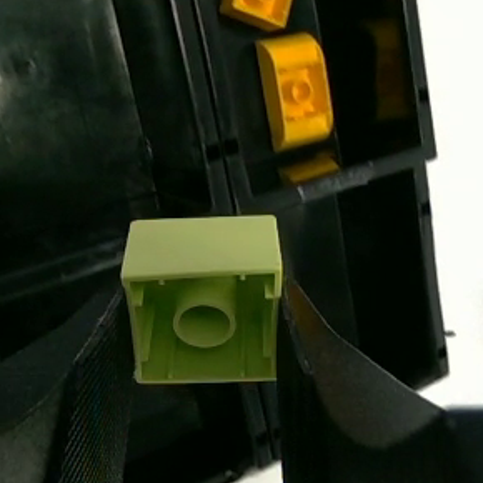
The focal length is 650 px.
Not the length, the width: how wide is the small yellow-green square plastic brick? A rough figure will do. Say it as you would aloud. Three centimetres.
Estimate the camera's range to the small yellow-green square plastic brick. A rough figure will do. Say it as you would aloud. Thirteen centimetres.
